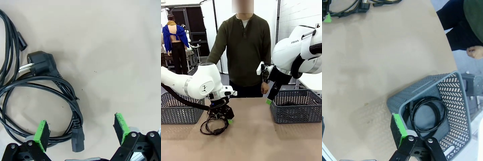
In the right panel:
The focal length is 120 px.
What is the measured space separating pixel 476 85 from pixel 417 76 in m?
1.265

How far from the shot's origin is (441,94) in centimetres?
45.6

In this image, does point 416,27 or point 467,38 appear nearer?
point 416,27

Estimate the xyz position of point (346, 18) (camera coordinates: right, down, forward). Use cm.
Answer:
(-16.9, -19.4, 31.5)

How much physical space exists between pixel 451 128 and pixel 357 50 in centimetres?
49.3

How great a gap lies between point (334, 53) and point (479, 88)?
5.262 ft

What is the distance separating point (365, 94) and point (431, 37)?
316mm

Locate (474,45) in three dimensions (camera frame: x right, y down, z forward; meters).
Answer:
(0.445, -0.217, 0.641)

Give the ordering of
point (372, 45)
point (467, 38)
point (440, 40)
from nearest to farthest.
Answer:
point (372, 45) → point (440, 40) → point (467, 38)

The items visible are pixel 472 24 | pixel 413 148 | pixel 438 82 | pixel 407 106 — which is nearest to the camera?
pixel 413 148

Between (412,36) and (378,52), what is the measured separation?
5.33 inches

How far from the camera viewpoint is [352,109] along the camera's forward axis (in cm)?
32.8

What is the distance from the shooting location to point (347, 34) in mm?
319

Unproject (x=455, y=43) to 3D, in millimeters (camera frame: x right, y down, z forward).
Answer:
(365, -250, 753)

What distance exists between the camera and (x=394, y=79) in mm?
378

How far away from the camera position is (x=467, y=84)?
4.692 feet

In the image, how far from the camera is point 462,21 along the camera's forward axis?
0.600m

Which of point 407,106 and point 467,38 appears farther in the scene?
point 467,38

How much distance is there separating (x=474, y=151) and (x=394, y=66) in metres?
1.555

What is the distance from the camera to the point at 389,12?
0.369 metres

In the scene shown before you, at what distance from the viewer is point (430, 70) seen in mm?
433

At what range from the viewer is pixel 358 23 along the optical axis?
1.083 feet

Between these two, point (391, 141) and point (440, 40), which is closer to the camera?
point (391, 141)
